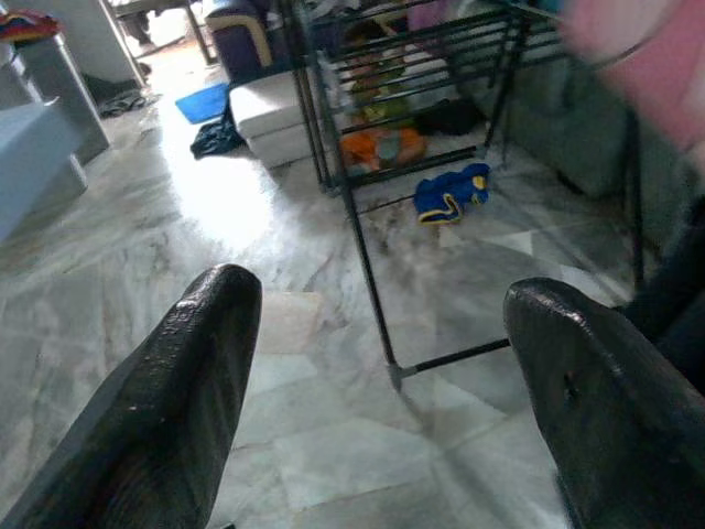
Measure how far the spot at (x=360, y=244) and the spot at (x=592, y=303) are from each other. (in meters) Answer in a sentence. My estimate is 0.712 m.
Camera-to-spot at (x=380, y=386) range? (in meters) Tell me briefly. 0.913 m from the camera.
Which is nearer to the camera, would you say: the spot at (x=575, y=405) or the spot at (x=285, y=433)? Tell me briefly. The spot at (x=575, y=405), by the look of it.
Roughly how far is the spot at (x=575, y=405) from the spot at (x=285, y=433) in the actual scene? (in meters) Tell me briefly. Best guess: 0.883 m.
